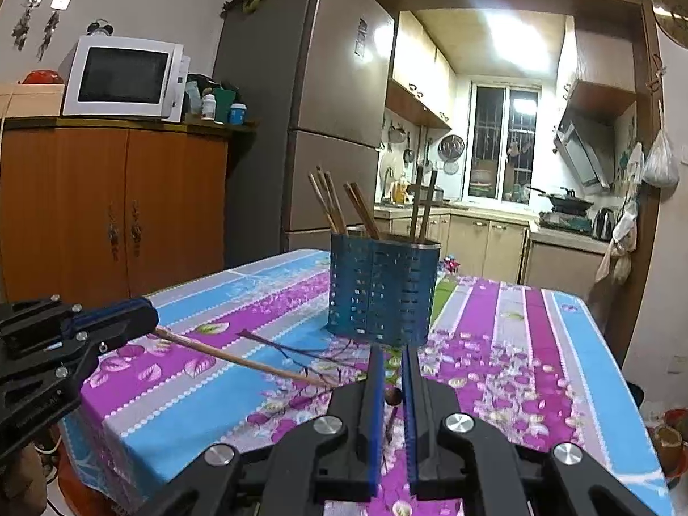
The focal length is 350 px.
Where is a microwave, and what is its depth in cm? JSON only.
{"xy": [147, 81], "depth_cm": 68.9}
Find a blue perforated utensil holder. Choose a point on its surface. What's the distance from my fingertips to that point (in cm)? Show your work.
Where the fingertips would meet: pixel (396, 369), depth ≈ 12.9 cm
Blue perforated utensil holder: pixel (380, 280), depth ≈ 43.5 cm
Ahead = object depth − fingertip depth = 43.5 − 12.9 = 30.6 cm
Right of the fingertips ≈ -1.7 cm
Down from the fingertips ≈ -2.7 cm
Distance = √(ahead² + right² + down²) = √(30.6² + (-1.7)² + (-2.7)²) = 30.8 cm
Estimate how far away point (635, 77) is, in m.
1.29
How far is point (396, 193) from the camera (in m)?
3.19
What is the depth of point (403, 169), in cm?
336.4
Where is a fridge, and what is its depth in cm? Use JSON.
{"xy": [305, 58], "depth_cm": 98.6}
